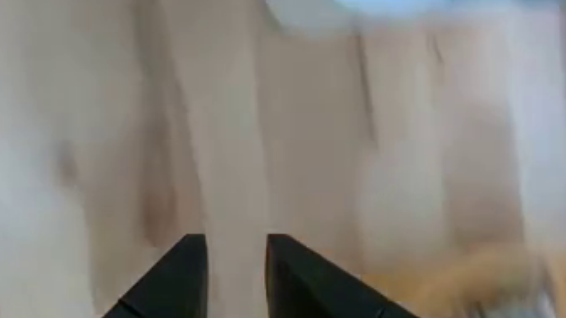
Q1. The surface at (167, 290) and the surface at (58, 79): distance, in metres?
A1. 0.193

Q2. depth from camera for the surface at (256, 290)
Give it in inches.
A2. 10.5

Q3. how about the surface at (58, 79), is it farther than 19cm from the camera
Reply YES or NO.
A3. YES

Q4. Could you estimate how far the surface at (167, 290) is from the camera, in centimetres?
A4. 7.7

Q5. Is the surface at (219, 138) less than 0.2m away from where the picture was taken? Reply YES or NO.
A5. NO

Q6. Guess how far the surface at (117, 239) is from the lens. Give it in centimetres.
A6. 24.8

